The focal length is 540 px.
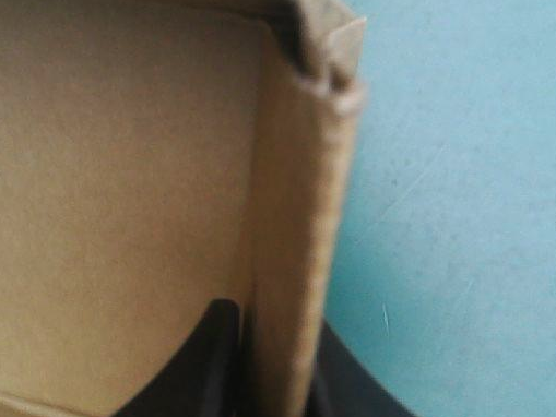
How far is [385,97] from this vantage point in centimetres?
22.0

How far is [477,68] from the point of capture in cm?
21.6

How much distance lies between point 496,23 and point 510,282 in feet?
0.332

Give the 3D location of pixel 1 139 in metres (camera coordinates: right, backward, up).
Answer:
(-0.092, -0.178, 0.023)

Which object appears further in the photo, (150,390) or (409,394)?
(409,394)

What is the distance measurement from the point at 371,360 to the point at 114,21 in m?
0.156

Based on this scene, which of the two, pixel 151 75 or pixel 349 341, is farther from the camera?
pixel 349 341

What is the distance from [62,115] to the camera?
6.83 inches

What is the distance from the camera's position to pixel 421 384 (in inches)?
8.43

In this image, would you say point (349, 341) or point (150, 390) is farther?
point (349, 341)

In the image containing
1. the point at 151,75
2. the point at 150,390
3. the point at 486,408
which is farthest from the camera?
the point at 486,408

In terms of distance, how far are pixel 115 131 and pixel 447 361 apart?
0.493 feet

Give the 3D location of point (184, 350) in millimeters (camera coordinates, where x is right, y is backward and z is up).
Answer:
(-16, -94, -25)

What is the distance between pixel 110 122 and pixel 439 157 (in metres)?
0.126

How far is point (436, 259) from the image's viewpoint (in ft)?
0.705

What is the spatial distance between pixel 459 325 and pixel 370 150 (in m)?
0.076

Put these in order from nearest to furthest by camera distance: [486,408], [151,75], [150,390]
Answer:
1. [150,390]
2. [151,75]
3. [486,408]

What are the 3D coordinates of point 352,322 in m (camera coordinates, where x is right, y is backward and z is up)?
(0.029, -0.218, -0.045)

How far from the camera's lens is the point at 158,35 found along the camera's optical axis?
0.165m

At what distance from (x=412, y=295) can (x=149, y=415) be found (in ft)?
0.518

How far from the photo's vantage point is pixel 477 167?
8.45 inches

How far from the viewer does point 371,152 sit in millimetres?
220

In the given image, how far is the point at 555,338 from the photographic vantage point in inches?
8.24
